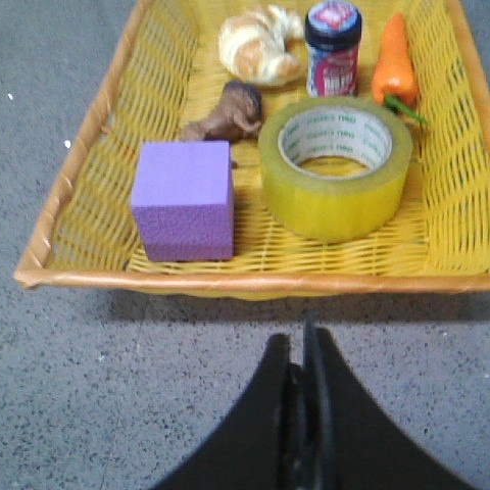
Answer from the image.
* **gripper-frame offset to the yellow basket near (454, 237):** 0.10 m to the right / 0.05 m down / 0.22 m forward
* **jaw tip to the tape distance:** 0.23 m
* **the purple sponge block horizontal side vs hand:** left
